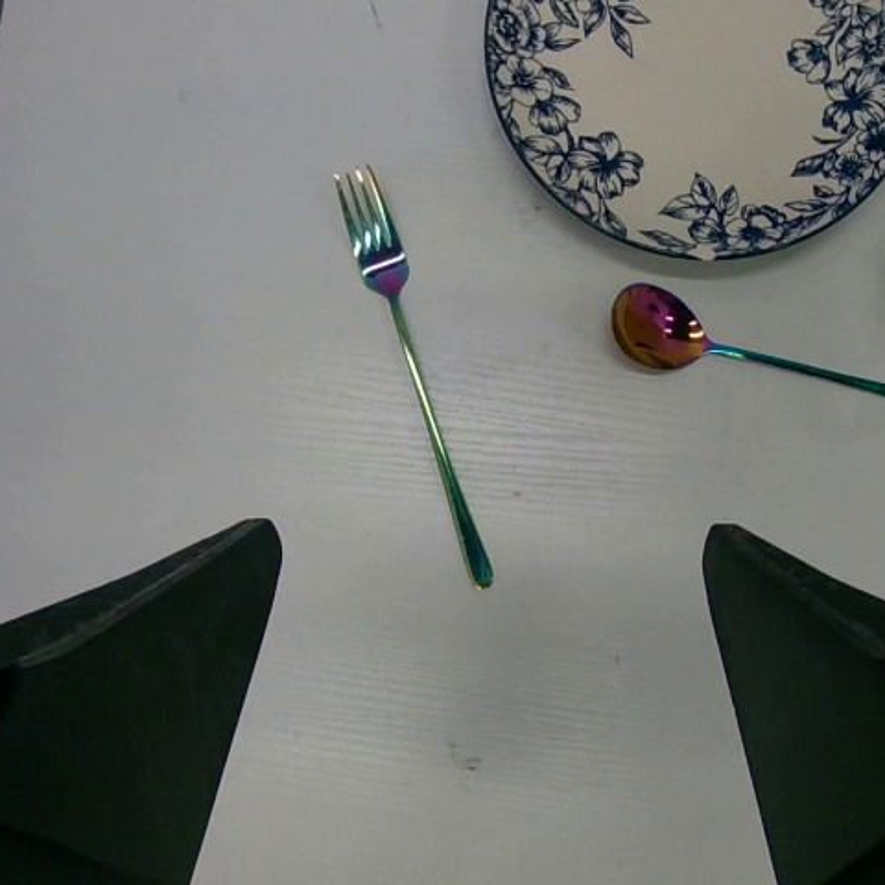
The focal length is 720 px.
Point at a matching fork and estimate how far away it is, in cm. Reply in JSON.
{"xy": [380, 253], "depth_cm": 35.7}
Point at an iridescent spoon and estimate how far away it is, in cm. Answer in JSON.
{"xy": [659, 330], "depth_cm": 33.5}
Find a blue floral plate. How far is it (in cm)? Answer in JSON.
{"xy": [707, 129], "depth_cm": 36.6}
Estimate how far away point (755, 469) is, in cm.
35.3
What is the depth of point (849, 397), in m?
0.356
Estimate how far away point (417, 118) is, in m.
0.367
